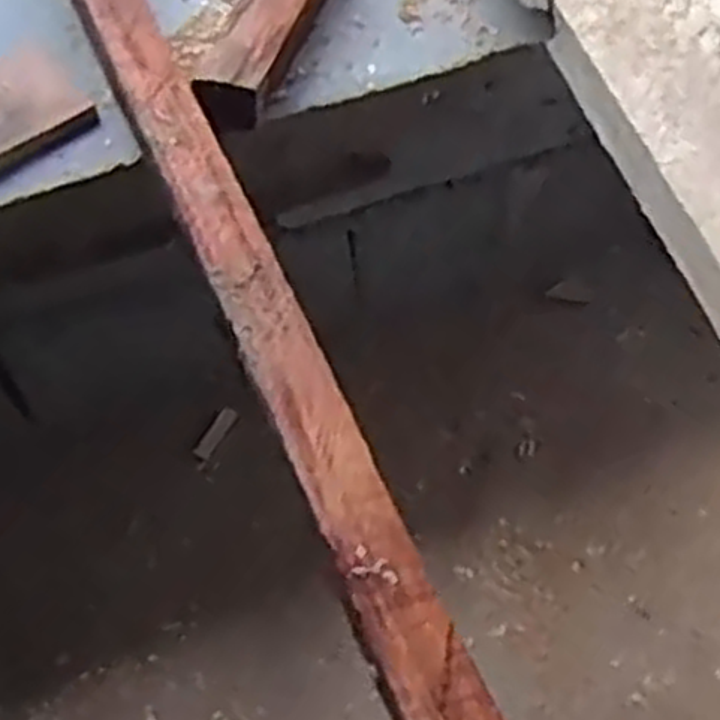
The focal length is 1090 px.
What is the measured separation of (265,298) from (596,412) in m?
0.688

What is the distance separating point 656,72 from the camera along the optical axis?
0.753m

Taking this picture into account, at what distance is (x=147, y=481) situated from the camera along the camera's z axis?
1275mm

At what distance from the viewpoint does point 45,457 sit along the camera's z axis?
1.272 meters

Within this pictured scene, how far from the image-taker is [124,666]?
1.180 metres

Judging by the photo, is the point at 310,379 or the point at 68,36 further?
the point at 68,36

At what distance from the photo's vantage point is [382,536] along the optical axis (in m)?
0.681

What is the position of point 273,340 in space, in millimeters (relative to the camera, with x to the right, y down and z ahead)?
(-59, -13, 758)

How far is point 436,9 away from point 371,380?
494mm

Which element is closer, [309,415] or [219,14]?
[309,415]

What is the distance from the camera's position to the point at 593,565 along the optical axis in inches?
47.53

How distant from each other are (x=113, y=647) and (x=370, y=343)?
460mm

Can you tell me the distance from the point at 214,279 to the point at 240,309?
0.113ft

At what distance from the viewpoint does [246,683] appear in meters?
1.167

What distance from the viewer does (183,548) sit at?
1.245 meters

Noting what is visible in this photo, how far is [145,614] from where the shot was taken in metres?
1.203

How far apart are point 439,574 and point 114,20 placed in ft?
2.180

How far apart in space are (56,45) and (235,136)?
0.215 m

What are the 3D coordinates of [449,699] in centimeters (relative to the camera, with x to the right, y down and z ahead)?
(5.2, 19.6, 62.9)

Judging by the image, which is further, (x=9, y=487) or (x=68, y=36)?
(x=9, y=487)

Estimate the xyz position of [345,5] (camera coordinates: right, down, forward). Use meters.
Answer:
(-0.013, -0.332, 1.027)

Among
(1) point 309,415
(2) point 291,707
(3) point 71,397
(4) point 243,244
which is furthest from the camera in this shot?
(3) point 71,397

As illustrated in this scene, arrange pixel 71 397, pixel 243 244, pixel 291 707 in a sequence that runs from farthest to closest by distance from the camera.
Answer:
pixel 71 397 → pixel 291 707 → pixel 243 244
